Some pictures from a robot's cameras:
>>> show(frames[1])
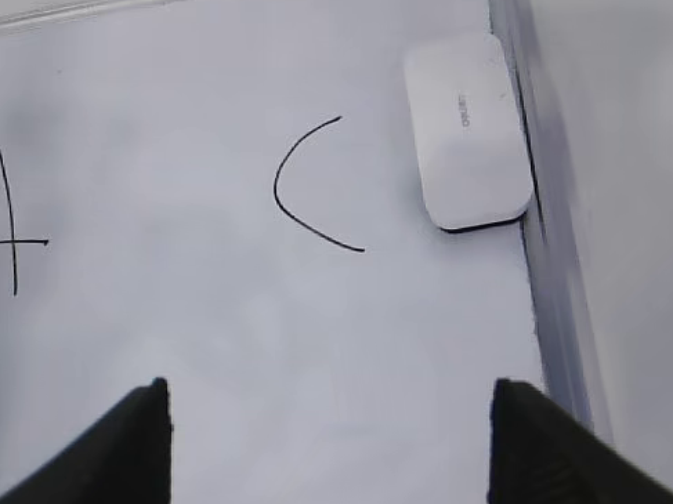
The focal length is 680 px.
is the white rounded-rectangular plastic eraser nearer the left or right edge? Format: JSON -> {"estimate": "right"}
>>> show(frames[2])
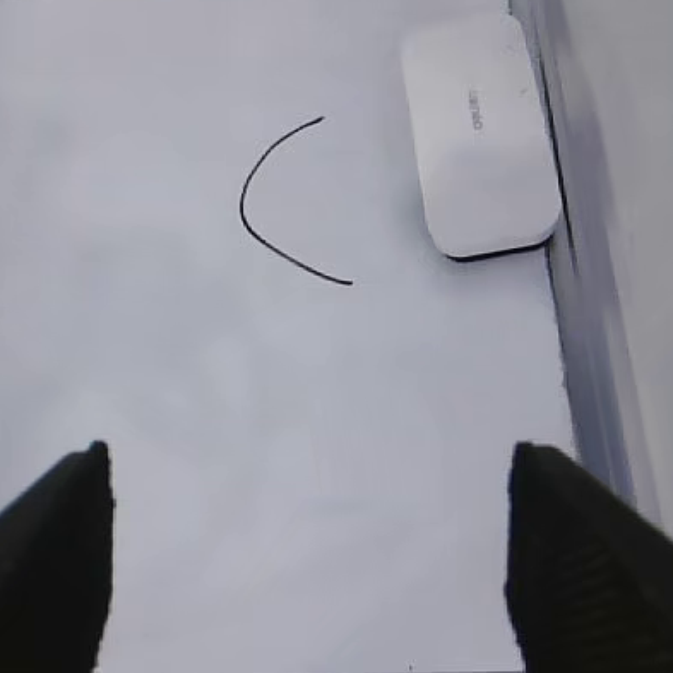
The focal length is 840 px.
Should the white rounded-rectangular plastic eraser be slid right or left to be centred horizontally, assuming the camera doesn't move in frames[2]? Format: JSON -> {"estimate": "left"}
